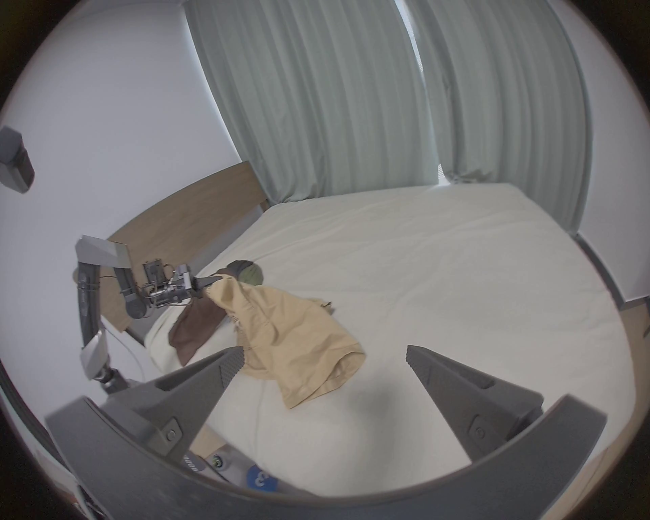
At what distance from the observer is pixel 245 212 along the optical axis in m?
1.344

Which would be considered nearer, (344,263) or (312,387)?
(312,387)

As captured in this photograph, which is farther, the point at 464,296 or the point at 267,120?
the point at 267,120

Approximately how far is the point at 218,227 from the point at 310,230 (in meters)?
0.710

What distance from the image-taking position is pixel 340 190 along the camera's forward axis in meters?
1.328

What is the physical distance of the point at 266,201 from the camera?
156.4 centimetres

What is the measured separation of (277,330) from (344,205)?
35.05 inches

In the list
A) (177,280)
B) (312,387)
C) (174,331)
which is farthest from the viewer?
(174,331)

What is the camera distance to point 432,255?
0.536 meters

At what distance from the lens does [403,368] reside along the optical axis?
1.022ft

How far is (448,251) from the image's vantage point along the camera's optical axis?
0.526m

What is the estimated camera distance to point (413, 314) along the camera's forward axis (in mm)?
400

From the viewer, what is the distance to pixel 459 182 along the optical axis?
37.28 inches

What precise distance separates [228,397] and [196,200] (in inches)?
44.94

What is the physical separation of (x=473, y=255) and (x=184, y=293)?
0.855 m

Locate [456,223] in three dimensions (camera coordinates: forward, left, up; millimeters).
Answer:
(627, -559, 156)

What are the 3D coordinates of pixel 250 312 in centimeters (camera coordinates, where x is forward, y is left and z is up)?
(42.8, 19.5, -13.5)

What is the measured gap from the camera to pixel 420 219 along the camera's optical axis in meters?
0.729

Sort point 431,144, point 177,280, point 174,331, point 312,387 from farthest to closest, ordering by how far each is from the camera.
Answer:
point 431,144 > point 174,331 > point 177,280 > point 312,387

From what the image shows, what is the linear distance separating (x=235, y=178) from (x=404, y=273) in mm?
1398

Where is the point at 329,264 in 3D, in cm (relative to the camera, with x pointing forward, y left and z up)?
(66.3, -1.9, -1.3)

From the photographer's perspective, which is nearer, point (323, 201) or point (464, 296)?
point (464, 296)

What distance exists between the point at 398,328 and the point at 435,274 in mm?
215
